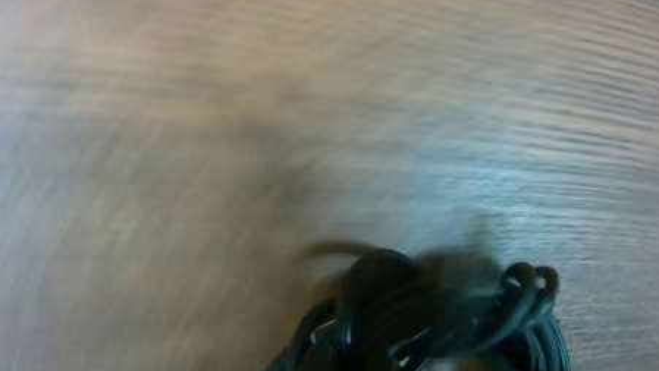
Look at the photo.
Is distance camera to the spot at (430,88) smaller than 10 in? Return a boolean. true
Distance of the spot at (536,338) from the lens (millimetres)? 137 mm
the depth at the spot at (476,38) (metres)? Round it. 0.13 m
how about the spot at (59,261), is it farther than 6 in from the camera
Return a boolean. false
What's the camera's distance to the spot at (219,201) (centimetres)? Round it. 11 cm
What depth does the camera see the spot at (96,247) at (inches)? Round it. 4 in
